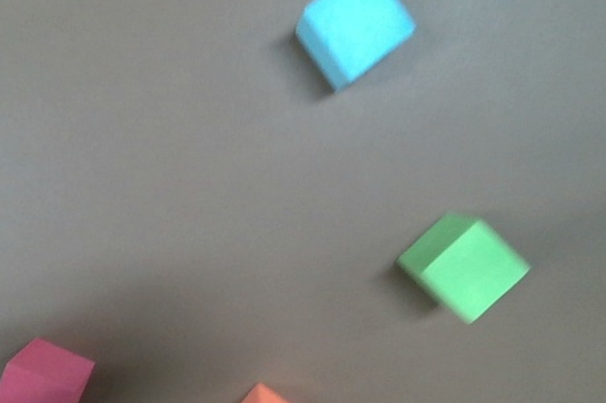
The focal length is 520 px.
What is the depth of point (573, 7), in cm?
41.9
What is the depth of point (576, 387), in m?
0.471
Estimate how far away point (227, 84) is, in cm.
42.9
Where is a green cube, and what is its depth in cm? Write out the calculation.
Location: (460, 261)
Opposite edges: (429, 229), (498, 298)
Span in pixels = sqrt((498 - 429)^2 + (298 - 229)^2) = 98 px
Real span ≈ 7.7 cm
Depth = focal length * real span / span in pixels = 520 * 7.7 / 98 = 40.9 cm
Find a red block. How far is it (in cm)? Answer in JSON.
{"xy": [44, 378], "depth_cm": 40.7}
